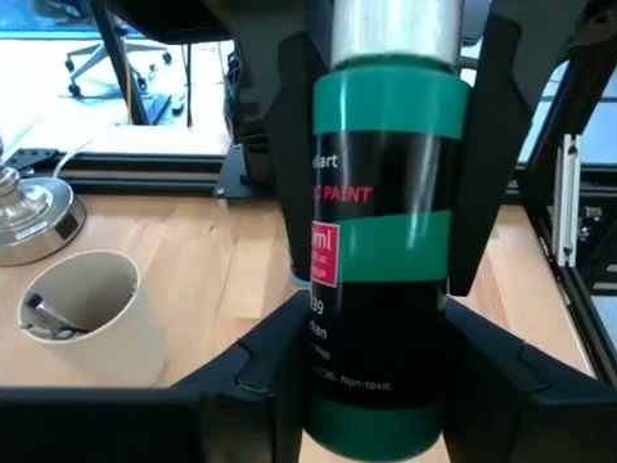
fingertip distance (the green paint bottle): 3.8 cm.
